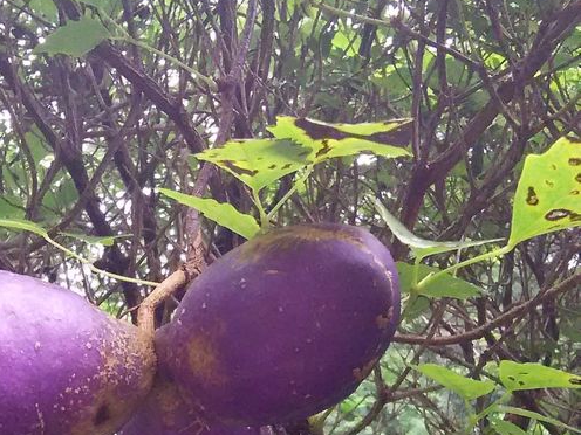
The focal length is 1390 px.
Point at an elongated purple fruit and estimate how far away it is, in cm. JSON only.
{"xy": [286, 322], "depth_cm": 39.5}
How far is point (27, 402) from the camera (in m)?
0.38
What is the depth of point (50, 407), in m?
0.39
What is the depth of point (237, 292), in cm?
40.1
